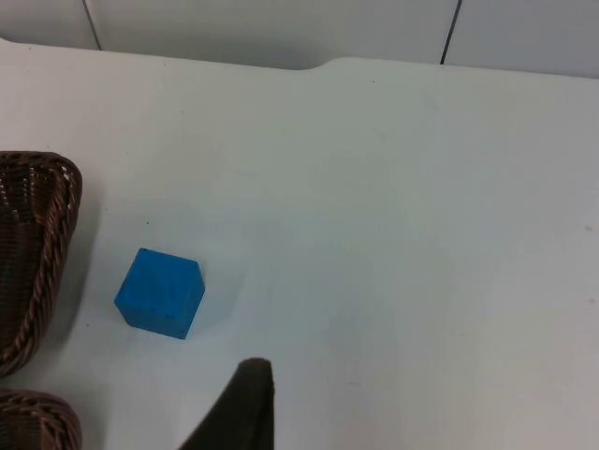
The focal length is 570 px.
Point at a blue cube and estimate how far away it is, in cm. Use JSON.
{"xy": [161, 292], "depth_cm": 43.3}
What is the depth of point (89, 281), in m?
0.490
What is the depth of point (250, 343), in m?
0.464
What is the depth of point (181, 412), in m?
0.434
